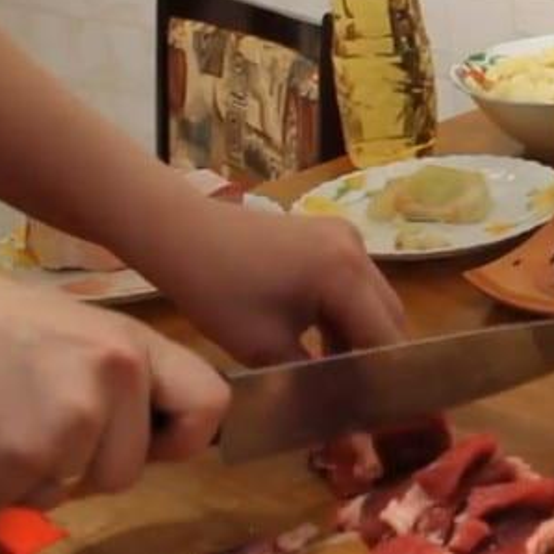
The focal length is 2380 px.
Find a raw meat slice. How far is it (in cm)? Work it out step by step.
Location: (384, 458)
Endpoints: (323, 475), (451, 434)
Apparent span = √((451 − 323)² + (475 − 434)²) = 134 px
Physical span ≈ 8.6 cm
Distance from the camera = focal length × physical span ÷ apparent span = 2380 × 8.6 ÷ 134 = 152.7 cm
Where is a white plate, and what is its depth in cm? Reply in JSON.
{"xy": [84, 278], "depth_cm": 182.8}
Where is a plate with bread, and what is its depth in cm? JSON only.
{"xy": [84, 256], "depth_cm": 184.8}
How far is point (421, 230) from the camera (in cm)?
185.9
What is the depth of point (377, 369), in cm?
145.7
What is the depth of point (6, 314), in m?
1.246
